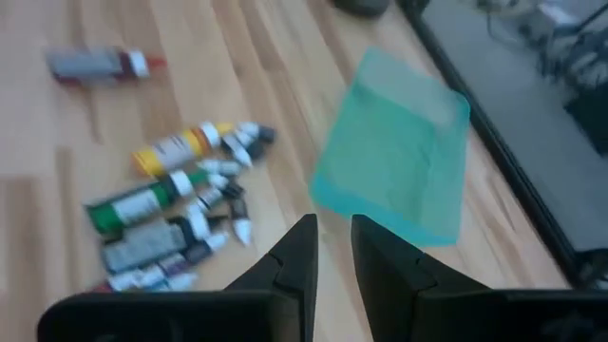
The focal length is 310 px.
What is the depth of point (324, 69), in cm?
50.8
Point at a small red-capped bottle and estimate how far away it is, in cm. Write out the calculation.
Position in the image: (110, 66)
Endpoints: (105, 49), (107, 83)
Span in pixels = √((107 − 105)² + (83 − 49)²) = 34 px
True span ≈ 3.9 cm
Distance from the camera = focal length × true span ÷ span in pixels = 310 × 3.9 ÷ 34 = 35.6 cm
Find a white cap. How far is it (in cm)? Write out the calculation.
Position in the image: (241, 224)
Endpoints: (241, 218), (244, 244)
Span in pixels = √((244 − 241)² + (244 − 218)²) = 26 px
True span ≈ 2.8 cm
Distance from the camera = focal length × true span ÷ span in pixels = 310 × 2.8 ÷ 26 = 33.4 cm
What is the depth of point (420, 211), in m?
0.441
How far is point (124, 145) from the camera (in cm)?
35.4
